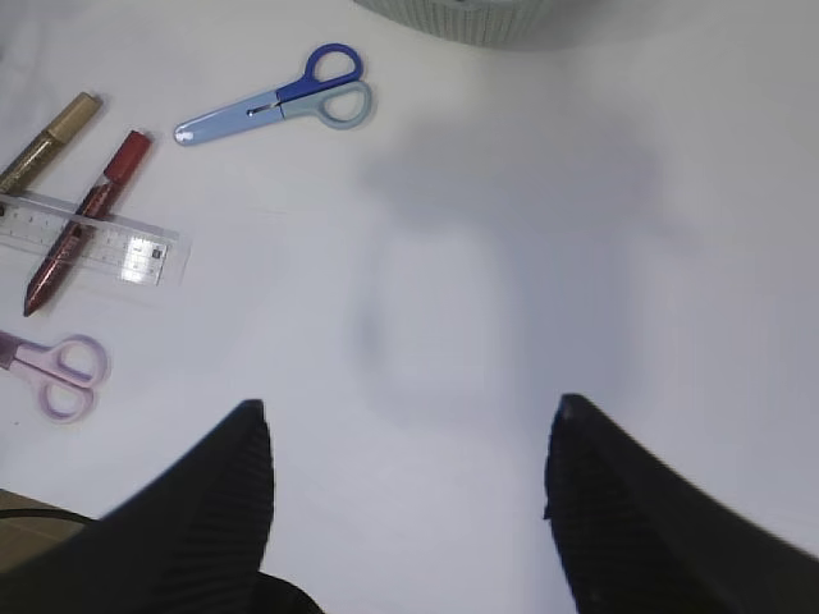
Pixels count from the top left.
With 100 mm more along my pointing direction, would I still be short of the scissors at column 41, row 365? Yep
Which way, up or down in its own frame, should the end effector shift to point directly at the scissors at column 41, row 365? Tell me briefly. Shift down.
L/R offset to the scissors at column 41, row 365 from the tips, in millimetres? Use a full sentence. Measured left/right from the fingertips, the scissors at column 41, row 365 sit 220 mm left.
